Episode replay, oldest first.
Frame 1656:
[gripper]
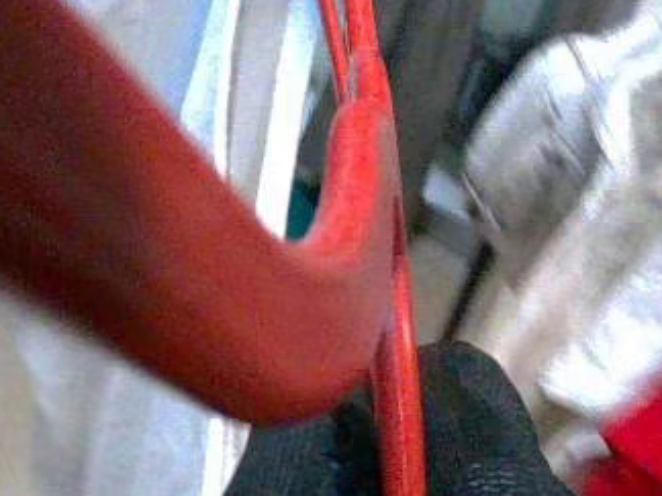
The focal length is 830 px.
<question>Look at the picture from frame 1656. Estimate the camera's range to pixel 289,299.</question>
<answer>approximately 2.6in</answer>
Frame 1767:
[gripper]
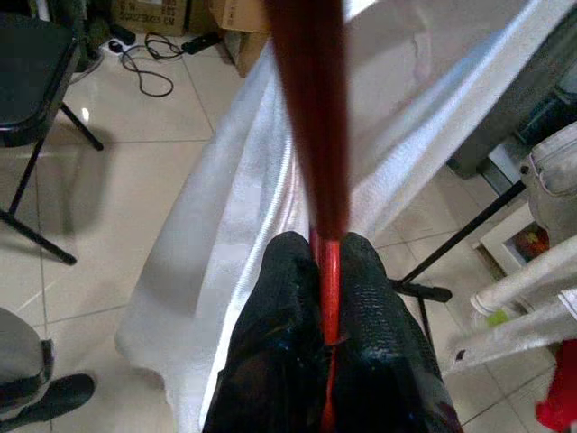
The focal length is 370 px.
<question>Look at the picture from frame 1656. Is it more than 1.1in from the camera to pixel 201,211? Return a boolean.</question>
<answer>true</answer>
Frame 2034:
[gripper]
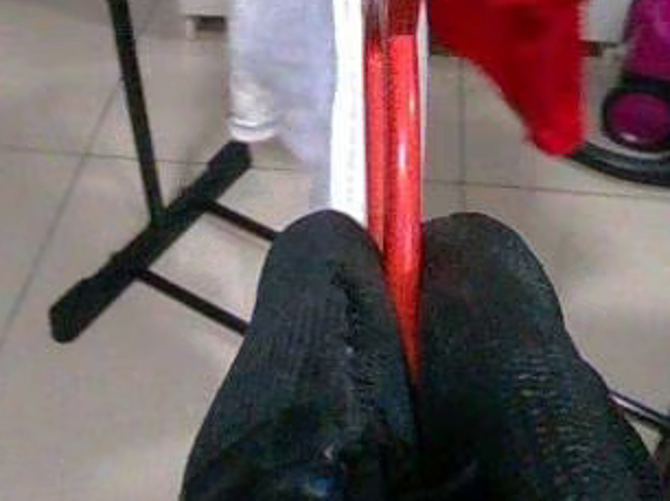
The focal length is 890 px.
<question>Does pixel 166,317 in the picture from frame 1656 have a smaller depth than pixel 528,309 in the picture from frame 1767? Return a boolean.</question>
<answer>true</answer>
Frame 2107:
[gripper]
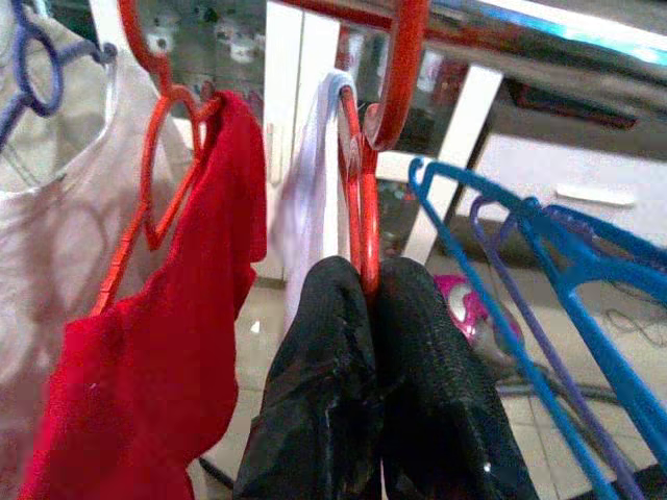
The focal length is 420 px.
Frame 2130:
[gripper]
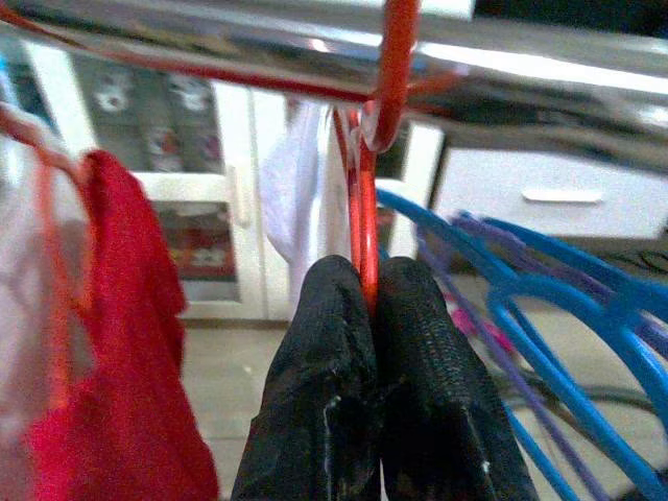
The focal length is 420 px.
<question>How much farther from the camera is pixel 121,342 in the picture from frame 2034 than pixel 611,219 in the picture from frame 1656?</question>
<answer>18.4in</answer>
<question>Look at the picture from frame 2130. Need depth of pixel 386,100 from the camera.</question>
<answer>approximately 3.3in</answer>
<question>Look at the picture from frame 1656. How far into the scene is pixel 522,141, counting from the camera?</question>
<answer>approximately 26.7in</answer>
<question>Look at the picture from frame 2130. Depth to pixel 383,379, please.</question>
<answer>approximately 2.6in</answer>
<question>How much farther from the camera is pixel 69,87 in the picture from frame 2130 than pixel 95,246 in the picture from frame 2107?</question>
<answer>19.4in</answer>
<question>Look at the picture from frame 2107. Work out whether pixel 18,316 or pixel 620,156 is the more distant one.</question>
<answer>pixel 620,156</answer>
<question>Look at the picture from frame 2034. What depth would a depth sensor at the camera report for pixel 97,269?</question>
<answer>approximately 42.6in</answer>
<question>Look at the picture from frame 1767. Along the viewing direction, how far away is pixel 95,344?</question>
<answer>approximately 32.5in</answer>
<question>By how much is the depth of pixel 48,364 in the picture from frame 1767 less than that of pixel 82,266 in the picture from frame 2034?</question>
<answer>22.9in</answer>
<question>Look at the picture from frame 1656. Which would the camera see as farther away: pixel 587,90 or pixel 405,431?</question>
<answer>pixel 587,90</answer>
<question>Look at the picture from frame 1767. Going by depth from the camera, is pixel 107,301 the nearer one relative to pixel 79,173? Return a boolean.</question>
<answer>true</answer>
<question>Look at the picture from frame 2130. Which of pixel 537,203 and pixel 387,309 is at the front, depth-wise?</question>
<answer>pixel 387,309</answer>
